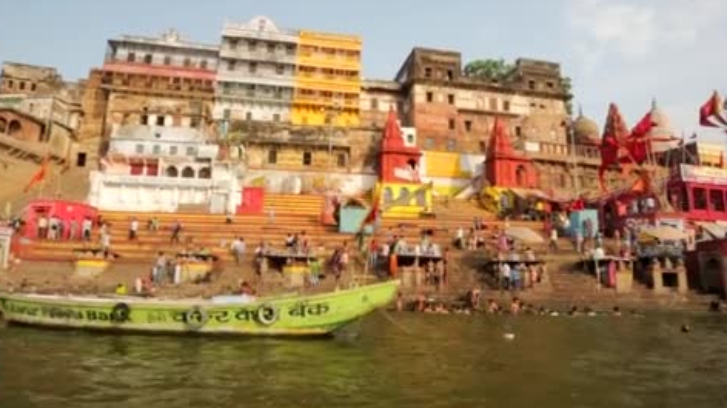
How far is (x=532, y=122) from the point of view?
5023cm

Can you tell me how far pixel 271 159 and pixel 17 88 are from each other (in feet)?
99.7

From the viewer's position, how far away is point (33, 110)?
4218 centimetres

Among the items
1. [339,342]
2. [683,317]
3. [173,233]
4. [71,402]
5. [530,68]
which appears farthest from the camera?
[530,68]

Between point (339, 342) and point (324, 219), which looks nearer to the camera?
point (339, 342)

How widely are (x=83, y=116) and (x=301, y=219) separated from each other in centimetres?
2796

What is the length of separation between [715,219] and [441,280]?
76.2 ft

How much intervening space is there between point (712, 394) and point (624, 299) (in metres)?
15.8

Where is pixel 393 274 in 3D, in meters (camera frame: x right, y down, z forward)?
(1.39, 3.32, 23.29)

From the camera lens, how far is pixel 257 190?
113ft

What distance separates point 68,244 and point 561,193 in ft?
125

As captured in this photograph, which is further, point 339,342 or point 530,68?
point 530,68

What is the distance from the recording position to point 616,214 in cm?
3584

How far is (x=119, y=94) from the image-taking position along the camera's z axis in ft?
151

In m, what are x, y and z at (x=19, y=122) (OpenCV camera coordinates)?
(-28.26, -6.70, 39.91)

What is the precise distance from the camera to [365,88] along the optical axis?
170ft

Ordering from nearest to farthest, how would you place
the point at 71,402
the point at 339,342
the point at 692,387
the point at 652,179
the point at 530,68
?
the point at 71,402, the point at 692,387, the point at 339,342, the point at 652,179, the point at 530,68

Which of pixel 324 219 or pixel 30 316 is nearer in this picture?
pixel 30 316

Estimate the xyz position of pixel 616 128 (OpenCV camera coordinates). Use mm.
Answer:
(25251, -7537, 50253)

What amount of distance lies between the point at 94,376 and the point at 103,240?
16648mm

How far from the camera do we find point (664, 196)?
3422cm

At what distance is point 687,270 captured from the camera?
26.5 m

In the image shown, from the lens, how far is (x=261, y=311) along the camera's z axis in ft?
43.2
